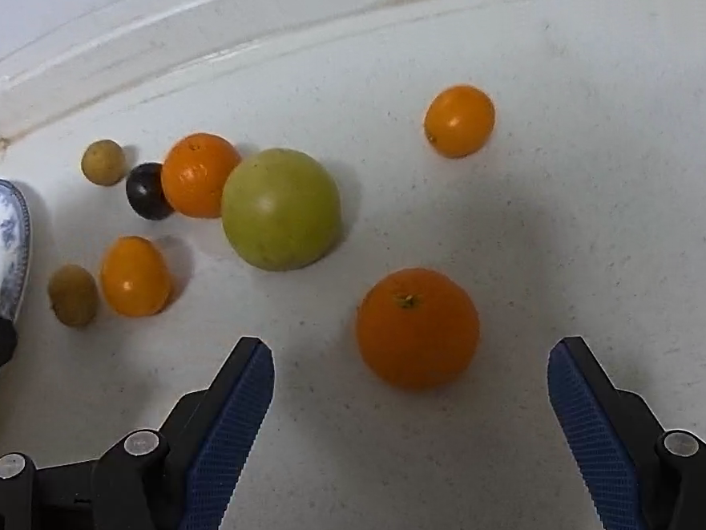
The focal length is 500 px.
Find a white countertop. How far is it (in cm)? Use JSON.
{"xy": [683, 220], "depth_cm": 19.9}
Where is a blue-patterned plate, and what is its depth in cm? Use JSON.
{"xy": [2, 236], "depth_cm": 22.1}
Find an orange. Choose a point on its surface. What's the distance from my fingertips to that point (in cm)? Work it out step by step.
Where the fingertips would meet: pixel (414, 346), depth ≈ 12.9 cm
Orange: pixel (417, 328), depth ≈ 14.7 cm
Forward = object depth − fingertip depth = 14.7 − 12.9 = 1.8 cm
Right of the fingertips ≈ 0.1 cm
Down from the fingertips ≈ -0.1 cm
Straight-line distance = √(forward² + right² + down²) = √(1.8² + 0.1² + (-0.1)²) = 1.8 cm
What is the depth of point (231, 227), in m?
0.182
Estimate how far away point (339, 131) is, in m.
0.255
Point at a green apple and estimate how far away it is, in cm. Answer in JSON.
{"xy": [280, 209], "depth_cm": 17.6}
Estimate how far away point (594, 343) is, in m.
0.169
